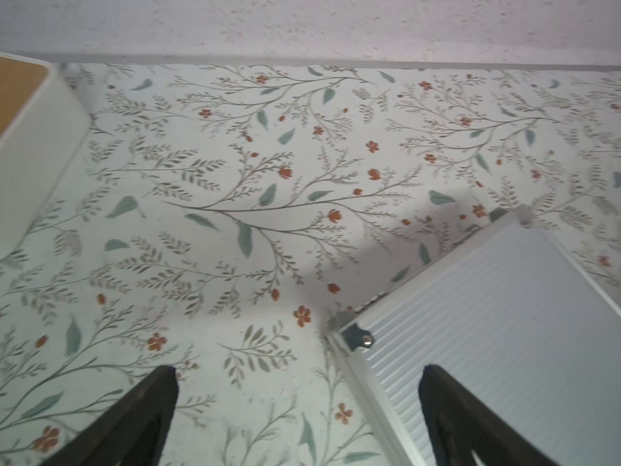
the ribbed lid at <532, 343> z distance from camera: 19.5 centimeters.
camera-to-pixel <231, 126> distance: 30.8 centimeters.
